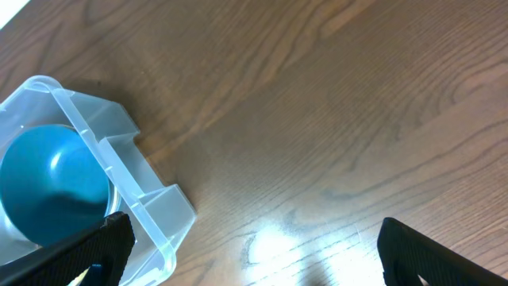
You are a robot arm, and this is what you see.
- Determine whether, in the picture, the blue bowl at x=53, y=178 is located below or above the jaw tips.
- Above
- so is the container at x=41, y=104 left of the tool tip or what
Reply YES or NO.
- YES
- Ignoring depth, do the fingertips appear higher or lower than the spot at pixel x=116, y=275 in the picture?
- Higher
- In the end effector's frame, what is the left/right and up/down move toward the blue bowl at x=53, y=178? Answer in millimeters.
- Left by 317 mm, down by 149 mm
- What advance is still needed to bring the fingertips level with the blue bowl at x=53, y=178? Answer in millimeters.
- Roughly 270 mm
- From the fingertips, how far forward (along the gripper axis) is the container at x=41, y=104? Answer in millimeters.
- Roughly 241 mm
